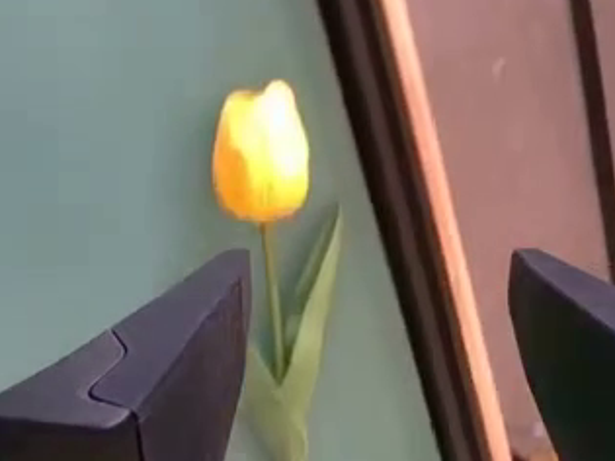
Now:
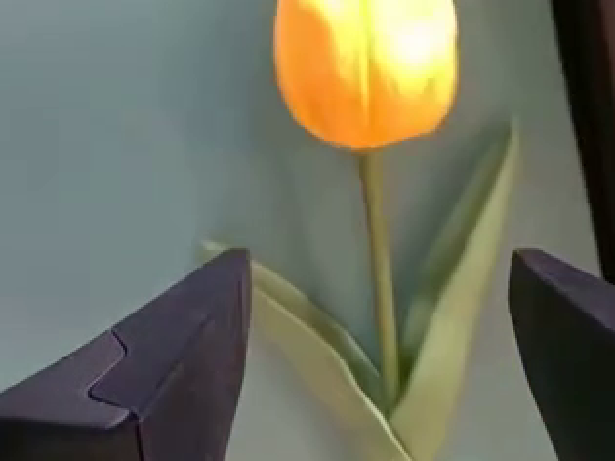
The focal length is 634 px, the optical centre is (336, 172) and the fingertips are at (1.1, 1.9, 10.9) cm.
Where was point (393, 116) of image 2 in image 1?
[278, 202]
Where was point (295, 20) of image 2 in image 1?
[225, 150]
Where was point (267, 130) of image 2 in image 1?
[204, 211]
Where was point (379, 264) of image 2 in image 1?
[271, 287]
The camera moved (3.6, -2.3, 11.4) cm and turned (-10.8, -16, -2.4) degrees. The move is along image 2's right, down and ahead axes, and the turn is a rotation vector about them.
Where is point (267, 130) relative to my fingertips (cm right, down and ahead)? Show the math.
Match in image 1: (204, 211)
Lens distortion: small
Corrected for the turn = (204, 211) rotated by (10.8, 16, 2.4) degrees = (384, 89)
Parallax in x = 384 − 267 = 117 px
Pixels from centre = 384 − 336 = 48 px
Depth = (focal length × move right − pixels from centre × move ahead) / parallax = (634 × 3.6 − 48 × 11.4) / 117 = (2282.4 − 547.2) / 117 = 1735.2 / 117 = 14.8 cm
Right of the camera = (x − centre x) × depth / focal length = (267 − 336) × 14.8 / 634 = -1.6 cm
Down from the camera = (y − centre y) × depth / focal length = (130 − 172) × 14.8 / 634 = -1.0 cm
Offset = (right, down, depth) − fingertips = (-1.6, -1.0, 14.8) − (1.1, 1.9, 10.9) = (-2.7, -2.9, 3.9) cm
Is that point where the fingertips would close? no
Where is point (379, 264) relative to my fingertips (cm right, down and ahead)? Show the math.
Match in image 1: (271, 287)
Lens distortion: small
Corrected for the turn = (271, 287) rotated by (10.8, 16, 2.4) degrees = (447, 167)
Parallax in y = 167 − 264 = -97 px
Pixels from centre = 167 − 172 = -5 px
Depth = (focal length × move down − pixels from centre × move ahead) / parallax = (634 × (-2.3) − (-5) × 11.4) / (-97) = (-1458.2 − (-57)) / (-97) = -1401.2 / (-97) = 14.4 cm
Right of the camera = (x − centre x) × depth / focal length = (379 − 336) × 14.4 / 634 = 1.0 cm
Down from the camera = (y − centre y) × depth / focal length = (264 − 172) × 14.4 / 634 = 2.1 cm
Offset = (right, down, depth) − fingertips = (1.0, 2.1, 14.4) − (1.1, 1.9, 10.9) = (-0.1, 0.2, 3.5) cm
Is that point where the fingertips would close? no
